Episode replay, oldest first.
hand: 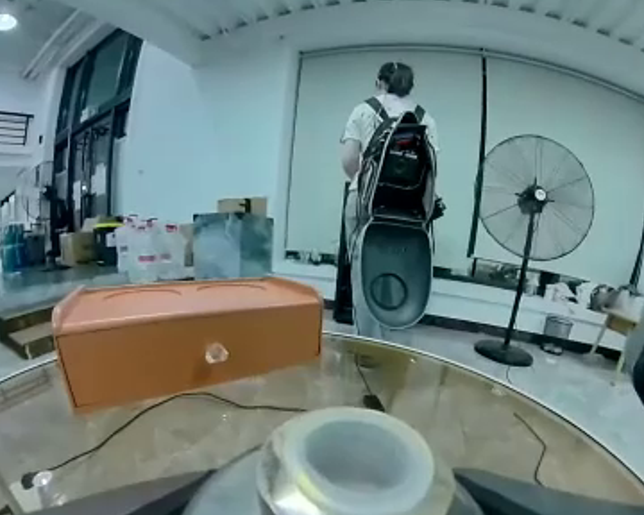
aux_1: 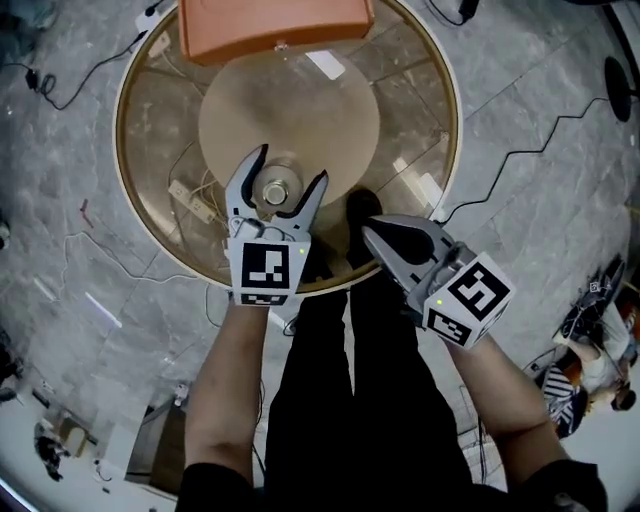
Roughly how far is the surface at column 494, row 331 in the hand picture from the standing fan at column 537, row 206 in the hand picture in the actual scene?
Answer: 1.09 m
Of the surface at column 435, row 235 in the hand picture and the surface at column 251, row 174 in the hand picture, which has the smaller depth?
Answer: the surface at column 435, row 235 in the hand picture
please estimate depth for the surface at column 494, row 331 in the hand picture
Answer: 1.99 m
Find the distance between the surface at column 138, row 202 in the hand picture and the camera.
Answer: 3.30 m
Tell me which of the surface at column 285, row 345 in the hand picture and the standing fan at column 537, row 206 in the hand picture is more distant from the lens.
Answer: the standing fan at column 537, row 206 in the hand picture
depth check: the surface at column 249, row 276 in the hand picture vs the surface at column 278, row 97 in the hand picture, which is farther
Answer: the surface at column 278, row 97 in the hand picture
